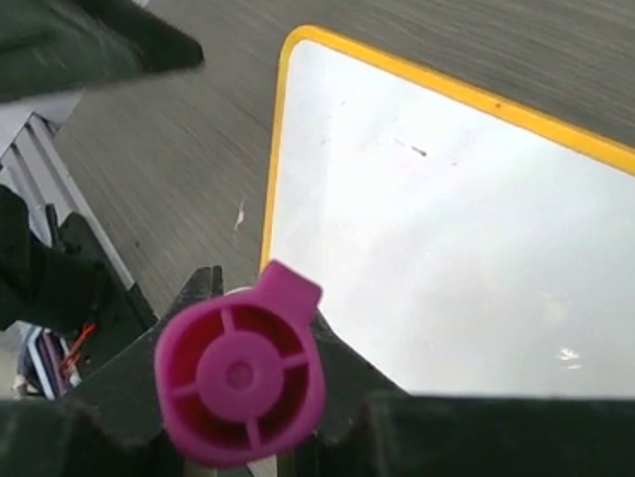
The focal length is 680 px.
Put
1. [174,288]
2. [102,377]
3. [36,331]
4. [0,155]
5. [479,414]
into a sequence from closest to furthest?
[479,414]
[102,377]
[174,288]
[36,331]
[0,155]

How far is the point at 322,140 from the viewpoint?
29.3 centimetres

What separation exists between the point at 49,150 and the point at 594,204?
62.2 centimetres

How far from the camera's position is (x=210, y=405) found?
66 millimetres

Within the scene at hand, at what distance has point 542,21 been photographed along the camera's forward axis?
0.389 meters

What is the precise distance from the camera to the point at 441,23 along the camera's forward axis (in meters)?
0.434

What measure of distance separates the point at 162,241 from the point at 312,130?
0.263 meters

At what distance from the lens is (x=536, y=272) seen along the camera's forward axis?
216 millimetres

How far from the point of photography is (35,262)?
18.72 inches

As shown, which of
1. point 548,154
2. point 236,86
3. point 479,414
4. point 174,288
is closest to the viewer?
point 479,414

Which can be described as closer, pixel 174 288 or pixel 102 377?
pixel 102 377

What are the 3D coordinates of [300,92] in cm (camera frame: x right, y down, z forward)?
(-0.8, -6.5, 29.9)

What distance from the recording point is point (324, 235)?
1.012ft

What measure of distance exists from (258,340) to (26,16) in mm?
229

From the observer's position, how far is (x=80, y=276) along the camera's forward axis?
0.513 meters

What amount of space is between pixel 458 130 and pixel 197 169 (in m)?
0.335

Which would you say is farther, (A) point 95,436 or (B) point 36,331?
(B) point 36,331

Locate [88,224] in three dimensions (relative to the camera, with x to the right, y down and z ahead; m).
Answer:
(-0.208, -0.012, 0.596)

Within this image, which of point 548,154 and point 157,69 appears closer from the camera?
point 548,154

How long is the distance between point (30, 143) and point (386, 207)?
580 millimetres

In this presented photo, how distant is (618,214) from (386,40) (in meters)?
0.298

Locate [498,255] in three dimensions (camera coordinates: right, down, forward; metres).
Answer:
(0.059, 0.005, 0.227)

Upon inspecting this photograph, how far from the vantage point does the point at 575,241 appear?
7.97 inches
